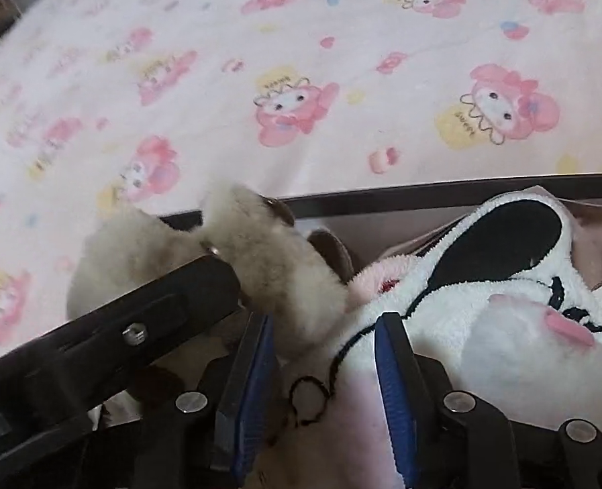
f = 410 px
> Along the viewing direction, how far away is the spot at (192,278) in mm? Return JSON.
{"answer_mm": 114}
> In three-dimensional space, how far apart are the spot at (19,96) and the spot at (41,82) in mm? Return JSON.
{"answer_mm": 61}
> Can you tell me whether the spot at (347,6) or the spot at (19,96) is closer to the camera? Return JSON.
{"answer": "spot at (347,6)"}
